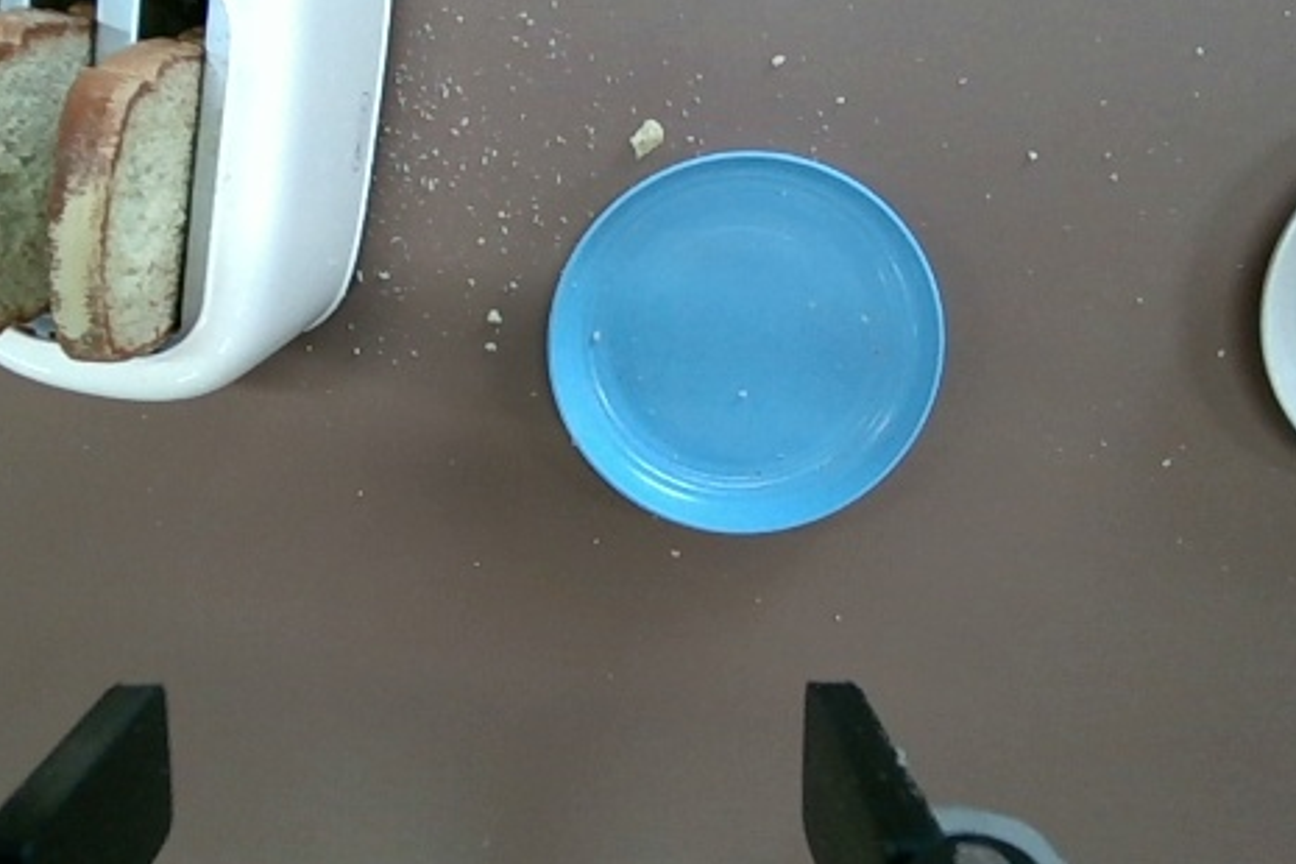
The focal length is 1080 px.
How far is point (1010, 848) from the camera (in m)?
0.10
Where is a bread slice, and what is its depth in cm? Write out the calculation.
Location: (124, 154)
Edge pixels: (105, 362), (135, 45)
Size in pixels = sqrt((135 - 105)^2 + (362 - 45)^2) = 318 px
True size: about 10.6 cm
Depth = focal length * true size / size in pixels = 1080 * 10.6 / 318 = 36.0 cm
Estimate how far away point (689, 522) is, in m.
0.56
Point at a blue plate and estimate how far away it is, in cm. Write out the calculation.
Location: (751, 316)
Edge pixels: (550, 341), (943, 341)
Size in pixels = 943 - 550 = 393 px
True size: about 19.7 cm
Depth = focal length * true size / size in pixels = 1080 * 19.7 / 393 = 54.1 cm
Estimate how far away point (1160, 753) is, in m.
0.60
